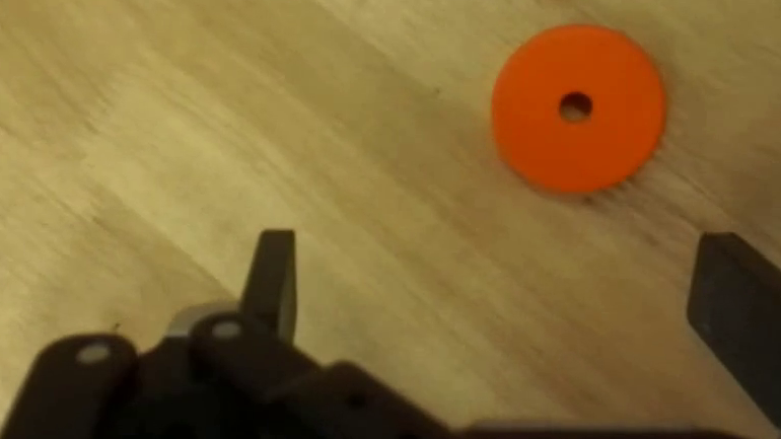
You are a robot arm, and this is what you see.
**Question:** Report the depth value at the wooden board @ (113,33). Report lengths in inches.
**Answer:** 7.7 in

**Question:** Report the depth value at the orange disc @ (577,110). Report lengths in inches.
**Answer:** 6.6 in

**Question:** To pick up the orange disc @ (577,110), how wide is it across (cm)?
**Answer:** 3.6 cm

